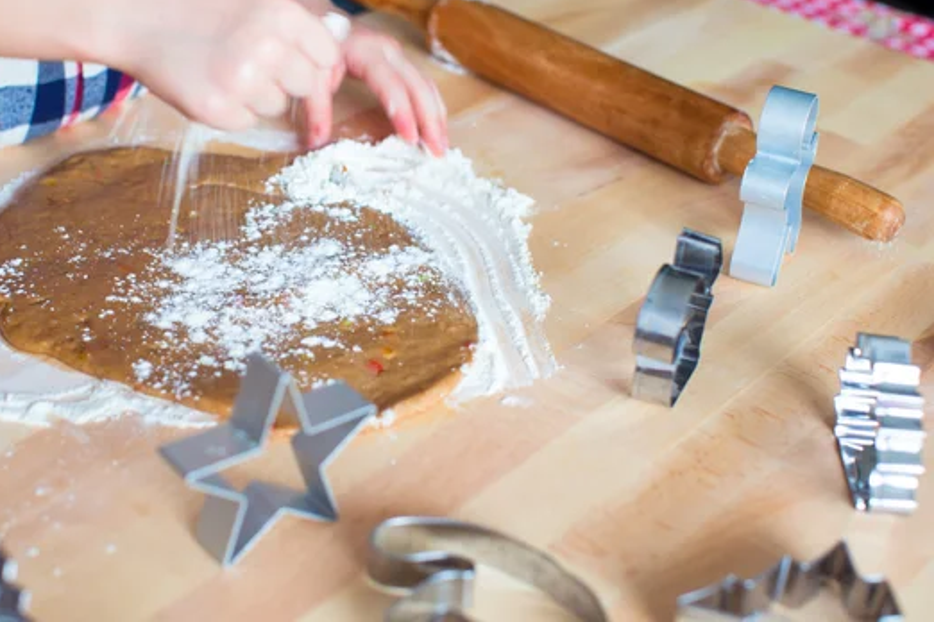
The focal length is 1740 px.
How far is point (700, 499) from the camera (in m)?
0.690
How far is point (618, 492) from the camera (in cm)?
69.1
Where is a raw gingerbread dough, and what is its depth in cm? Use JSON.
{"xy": [127, 235], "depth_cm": 82.4}
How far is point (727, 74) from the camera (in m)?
1.004
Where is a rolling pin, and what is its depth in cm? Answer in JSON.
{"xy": [603, 92], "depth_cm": 91.7}
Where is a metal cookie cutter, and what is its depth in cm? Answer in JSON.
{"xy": [249, 440], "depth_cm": 66.0}
